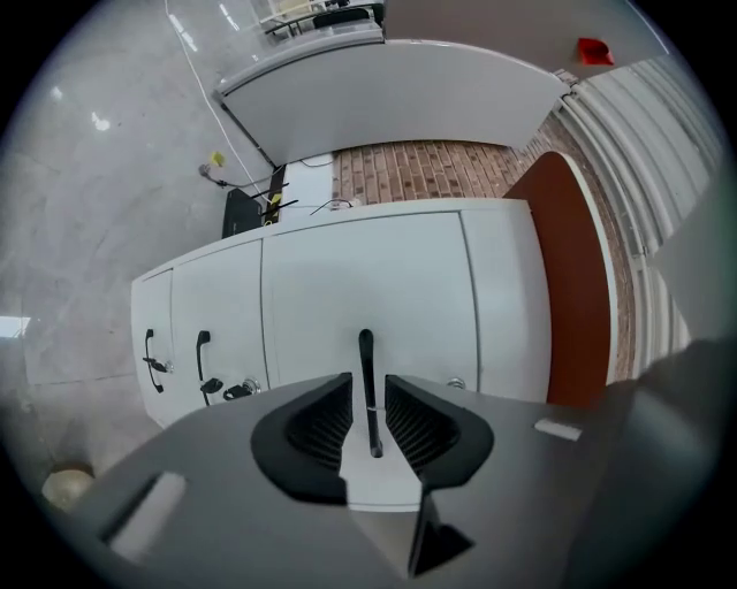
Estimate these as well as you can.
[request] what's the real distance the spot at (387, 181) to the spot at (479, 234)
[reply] 33.7 inches
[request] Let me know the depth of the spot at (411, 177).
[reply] 30.9 inches
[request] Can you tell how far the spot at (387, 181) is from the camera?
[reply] 31.5 inches
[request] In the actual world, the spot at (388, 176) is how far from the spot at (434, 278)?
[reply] 35.6 inches
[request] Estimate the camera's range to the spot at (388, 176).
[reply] 31.6 inches
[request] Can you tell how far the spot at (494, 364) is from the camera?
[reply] 4.6 inches
